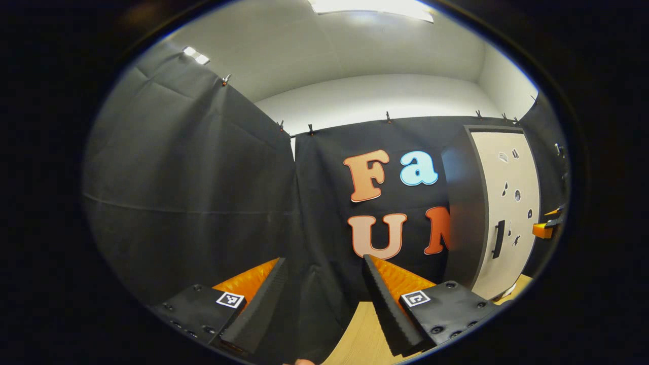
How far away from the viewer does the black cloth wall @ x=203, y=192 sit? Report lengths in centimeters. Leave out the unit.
36.9

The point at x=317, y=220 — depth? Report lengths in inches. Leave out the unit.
37.6

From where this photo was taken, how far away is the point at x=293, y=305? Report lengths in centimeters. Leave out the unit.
58.0

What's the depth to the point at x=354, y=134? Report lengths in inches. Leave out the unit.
39.9

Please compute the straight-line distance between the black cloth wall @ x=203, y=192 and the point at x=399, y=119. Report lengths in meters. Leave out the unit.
1.142

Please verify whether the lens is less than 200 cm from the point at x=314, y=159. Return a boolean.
true

